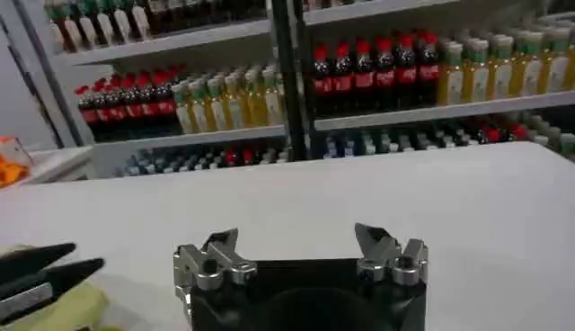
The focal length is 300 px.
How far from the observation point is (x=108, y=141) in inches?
49.19

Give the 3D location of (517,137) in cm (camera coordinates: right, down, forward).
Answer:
(78.5, -11.8, 101.9)

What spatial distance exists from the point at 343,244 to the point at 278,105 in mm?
811

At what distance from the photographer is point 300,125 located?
103.3 centimetres

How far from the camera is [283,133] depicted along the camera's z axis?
112.9 cm

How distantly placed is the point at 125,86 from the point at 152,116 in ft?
0.504

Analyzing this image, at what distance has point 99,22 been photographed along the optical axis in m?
1.114

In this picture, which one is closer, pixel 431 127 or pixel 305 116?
pixel 305 116

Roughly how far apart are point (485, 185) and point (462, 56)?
0.724m

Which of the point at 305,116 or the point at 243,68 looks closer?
the point at 305,116

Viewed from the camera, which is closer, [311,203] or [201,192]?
[311,203]

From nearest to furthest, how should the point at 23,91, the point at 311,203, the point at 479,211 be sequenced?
the point at 479,211 < the point at 311,203 < the point at 23,91

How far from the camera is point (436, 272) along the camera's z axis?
31.9cm

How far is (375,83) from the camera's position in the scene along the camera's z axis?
1040 mm

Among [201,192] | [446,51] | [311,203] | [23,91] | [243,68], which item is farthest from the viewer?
[23,91]

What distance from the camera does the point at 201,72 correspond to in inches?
54.17

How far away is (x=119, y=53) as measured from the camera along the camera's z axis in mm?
1112

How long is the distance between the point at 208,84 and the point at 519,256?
106.6 cm

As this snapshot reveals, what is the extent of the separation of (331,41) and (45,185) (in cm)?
108.8

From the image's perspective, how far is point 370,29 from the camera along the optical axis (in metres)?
1.216

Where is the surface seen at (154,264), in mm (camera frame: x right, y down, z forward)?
(-184, 125, 397)

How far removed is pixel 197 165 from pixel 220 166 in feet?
0.331

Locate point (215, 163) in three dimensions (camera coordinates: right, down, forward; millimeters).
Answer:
(-320, -34, 1257)
